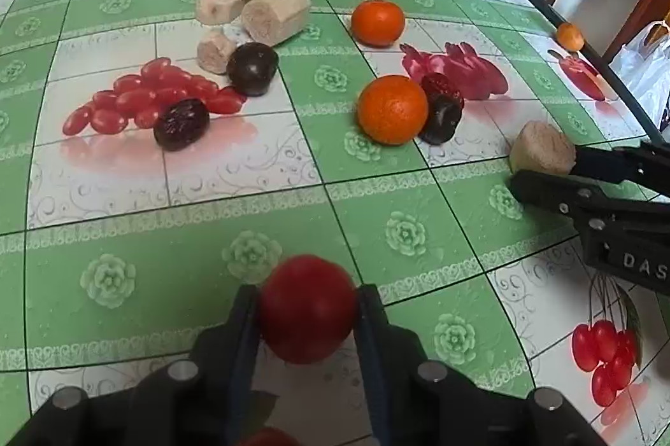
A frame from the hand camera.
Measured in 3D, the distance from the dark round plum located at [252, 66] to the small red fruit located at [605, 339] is 23.2 cm.
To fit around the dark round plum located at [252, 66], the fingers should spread 2.4 cm.
